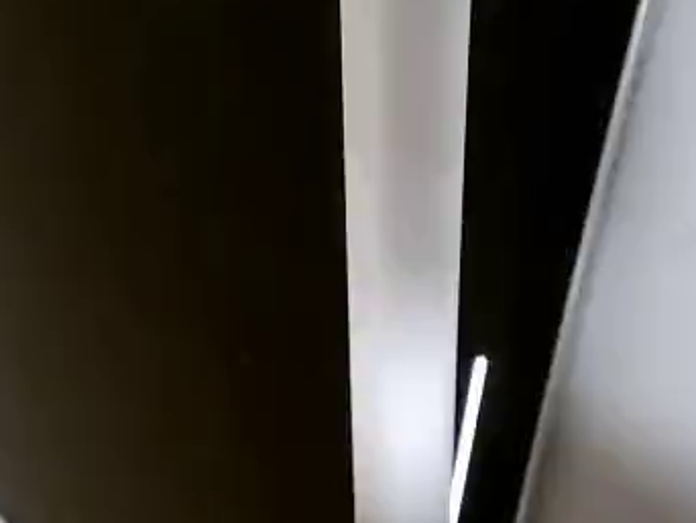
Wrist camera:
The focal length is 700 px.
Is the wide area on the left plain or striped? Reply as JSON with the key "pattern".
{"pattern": "plain"}
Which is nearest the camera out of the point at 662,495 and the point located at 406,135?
The point located at 406,135.
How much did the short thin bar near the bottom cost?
Can't tell from the photo.
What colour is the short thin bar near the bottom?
The short thin bar is bright white.
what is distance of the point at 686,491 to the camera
9.9 centimetres.
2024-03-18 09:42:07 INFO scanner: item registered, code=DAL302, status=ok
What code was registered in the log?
The registered code was DAL302.
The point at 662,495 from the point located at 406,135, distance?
6.7 centimetres.
